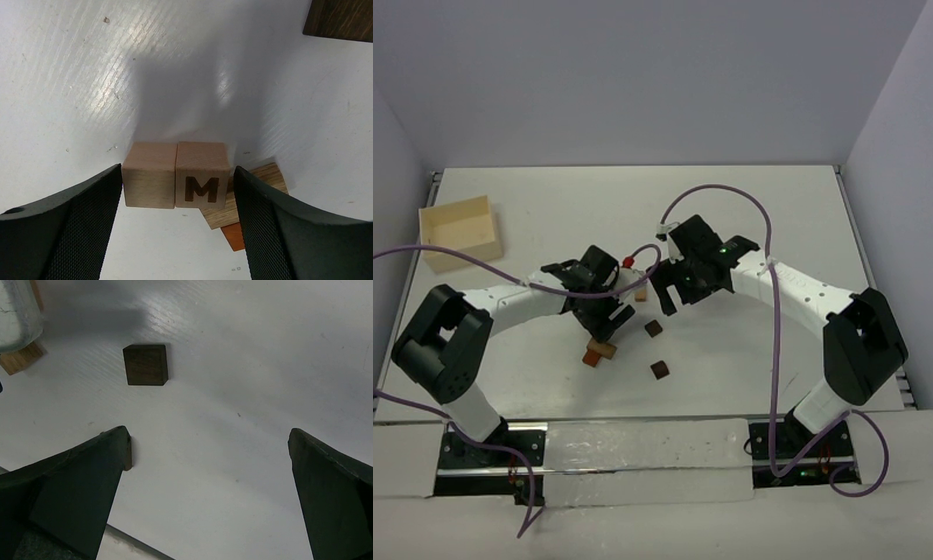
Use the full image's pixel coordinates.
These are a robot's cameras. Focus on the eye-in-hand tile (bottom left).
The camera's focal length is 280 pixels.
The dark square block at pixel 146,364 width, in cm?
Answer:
3.3 cm
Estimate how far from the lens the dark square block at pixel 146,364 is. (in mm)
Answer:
217 mm
